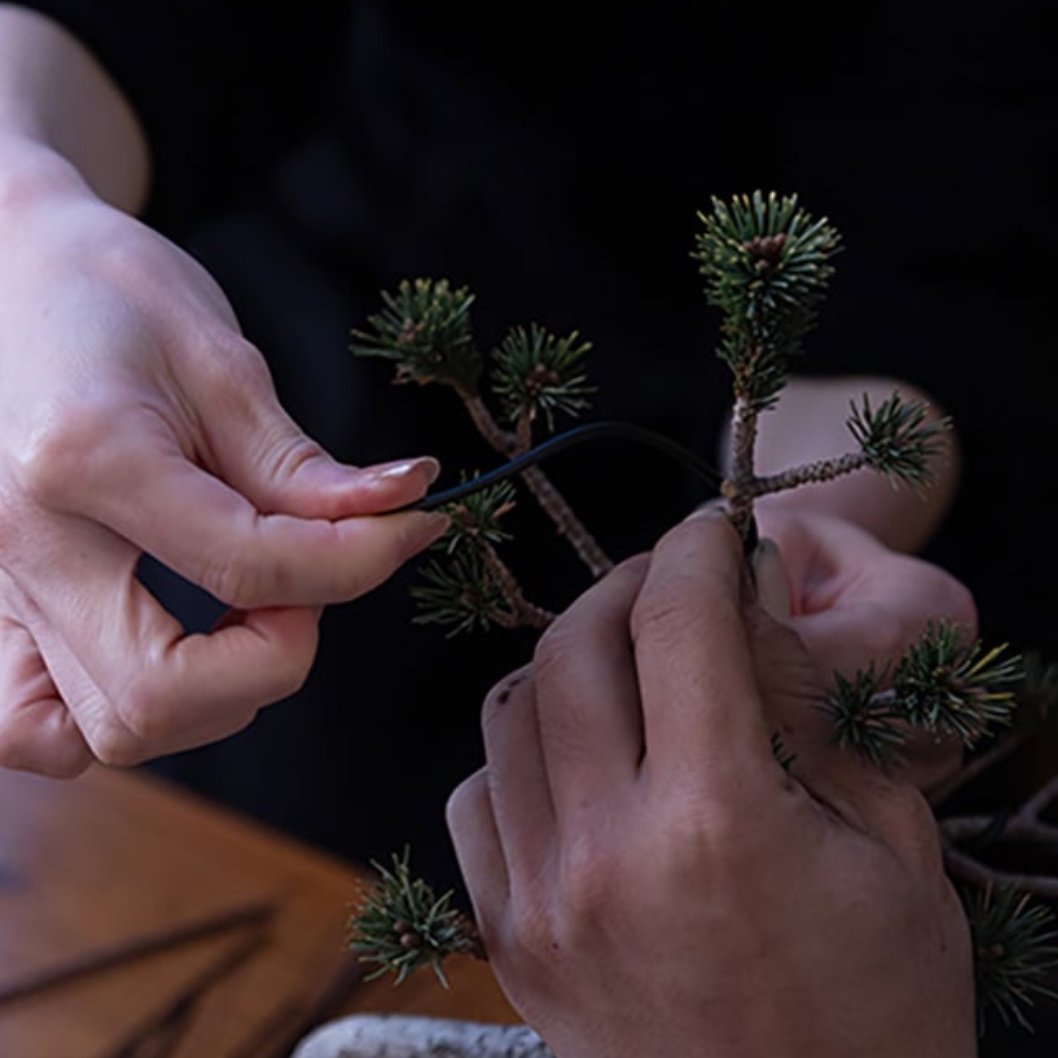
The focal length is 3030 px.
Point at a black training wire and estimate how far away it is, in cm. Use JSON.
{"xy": [563, 446], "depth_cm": 60.0}
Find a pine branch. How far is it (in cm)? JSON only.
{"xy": [759, 311], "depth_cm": 57.0}
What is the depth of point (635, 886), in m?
0.583
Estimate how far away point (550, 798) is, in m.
0.610
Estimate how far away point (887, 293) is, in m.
0.951
